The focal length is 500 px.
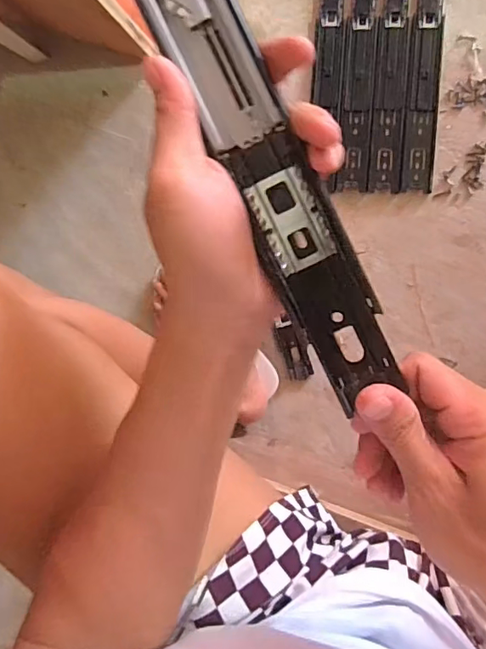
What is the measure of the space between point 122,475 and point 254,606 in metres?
0.199

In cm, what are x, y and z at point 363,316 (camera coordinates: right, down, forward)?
(6.1, -0.5, 24.9)

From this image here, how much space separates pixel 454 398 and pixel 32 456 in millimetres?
236

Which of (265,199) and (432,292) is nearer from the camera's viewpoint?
(265,199)

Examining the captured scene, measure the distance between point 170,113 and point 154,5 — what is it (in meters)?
0.058

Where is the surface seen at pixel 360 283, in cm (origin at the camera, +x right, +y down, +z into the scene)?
(5.9, -2.1, 24.5)

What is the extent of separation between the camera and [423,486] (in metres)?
0.243

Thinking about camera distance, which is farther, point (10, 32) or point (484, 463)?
point (10, 32)

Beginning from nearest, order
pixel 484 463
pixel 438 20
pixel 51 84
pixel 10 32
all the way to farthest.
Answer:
pixel 484 463 < pixel 438 20 < pixel 10 32 < pixel 51 84

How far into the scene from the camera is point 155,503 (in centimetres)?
29.3

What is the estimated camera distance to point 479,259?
2.181 feet

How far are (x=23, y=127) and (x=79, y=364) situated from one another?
0.651 metres

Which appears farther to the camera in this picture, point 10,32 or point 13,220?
point 13,220

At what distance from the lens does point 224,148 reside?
242 mm

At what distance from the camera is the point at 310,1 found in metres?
0.686

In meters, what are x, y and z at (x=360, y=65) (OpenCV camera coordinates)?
(0.171, -0.375, 0.676)

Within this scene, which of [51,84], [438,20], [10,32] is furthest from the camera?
[51,84]

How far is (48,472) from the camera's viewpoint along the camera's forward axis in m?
0.313

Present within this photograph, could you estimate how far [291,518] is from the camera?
18.05 inches

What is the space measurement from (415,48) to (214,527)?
0.652m

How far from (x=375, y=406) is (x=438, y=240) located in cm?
51.0

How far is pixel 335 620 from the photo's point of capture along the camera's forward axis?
1.266ft

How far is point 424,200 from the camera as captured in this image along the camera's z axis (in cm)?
67.4
